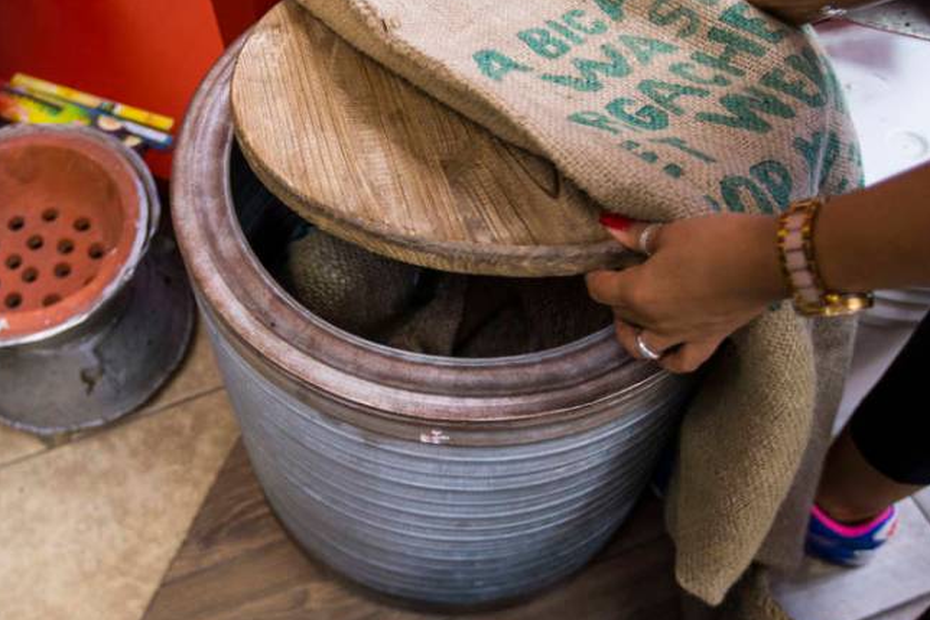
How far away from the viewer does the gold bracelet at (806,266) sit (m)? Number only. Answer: 0.617
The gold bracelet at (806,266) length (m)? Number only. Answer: 0.068
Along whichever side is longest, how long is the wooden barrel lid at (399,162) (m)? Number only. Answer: 0.297
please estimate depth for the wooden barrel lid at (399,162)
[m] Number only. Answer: 0.790
